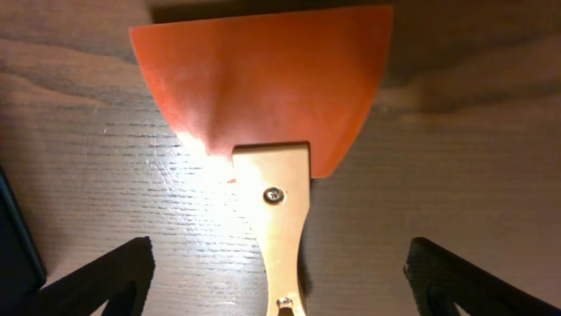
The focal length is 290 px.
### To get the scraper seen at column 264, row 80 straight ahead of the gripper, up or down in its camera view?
up

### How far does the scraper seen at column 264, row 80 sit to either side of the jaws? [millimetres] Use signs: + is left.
+5

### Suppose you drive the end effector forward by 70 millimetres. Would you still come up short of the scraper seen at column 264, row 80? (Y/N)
N

